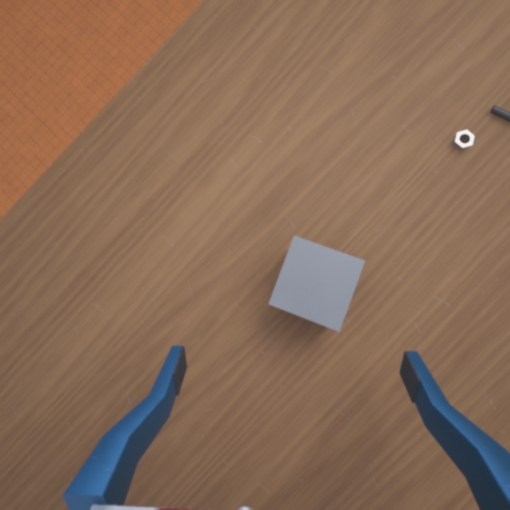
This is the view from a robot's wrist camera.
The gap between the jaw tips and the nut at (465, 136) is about 16.9cm.
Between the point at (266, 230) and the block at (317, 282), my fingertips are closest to the block at (317, 282).
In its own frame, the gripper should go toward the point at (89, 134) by 14.2cm left and 8.9cm up.
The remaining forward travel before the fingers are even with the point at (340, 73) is 12.8cm.
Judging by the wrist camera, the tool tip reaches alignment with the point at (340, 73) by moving up.
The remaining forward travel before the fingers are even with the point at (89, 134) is 12.0cm.
